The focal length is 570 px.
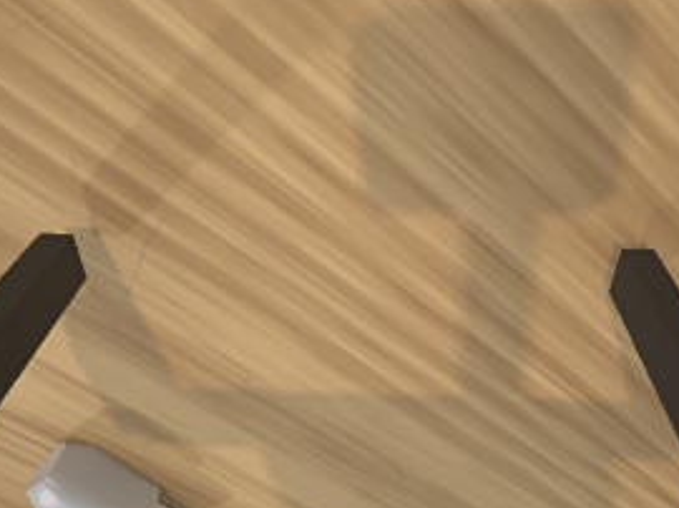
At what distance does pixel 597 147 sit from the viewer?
10.1 cm

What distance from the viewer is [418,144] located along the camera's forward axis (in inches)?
4.11

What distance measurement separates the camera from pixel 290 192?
4.46 inches

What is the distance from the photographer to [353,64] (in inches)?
3.79

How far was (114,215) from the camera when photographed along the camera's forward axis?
12.1cm

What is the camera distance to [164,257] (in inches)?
4.96

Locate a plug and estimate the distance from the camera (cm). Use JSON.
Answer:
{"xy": [109, 504], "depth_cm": 16.0}

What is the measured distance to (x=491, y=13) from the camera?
88mm

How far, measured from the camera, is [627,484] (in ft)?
0.520
